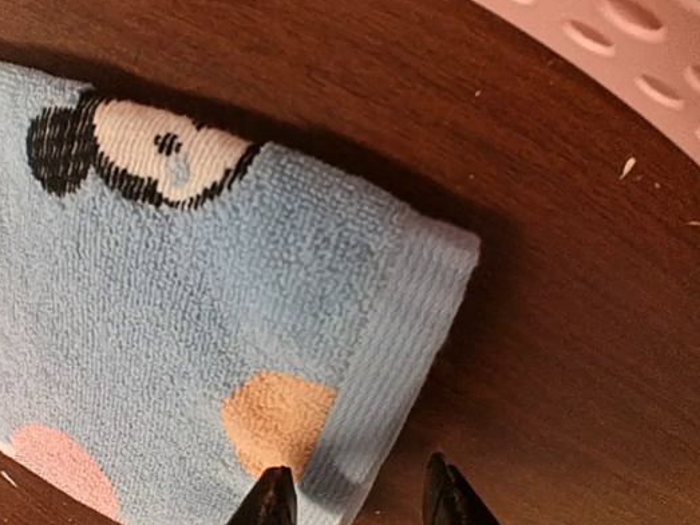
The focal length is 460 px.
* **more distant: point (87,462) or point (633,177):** point (87,462)
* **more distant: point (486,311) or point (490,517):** point (486,311)
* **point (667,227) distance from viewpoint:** 84 millimeters
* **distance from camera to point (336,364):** 88 millimeters
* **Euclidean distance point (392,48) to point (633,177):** 58 millimeters
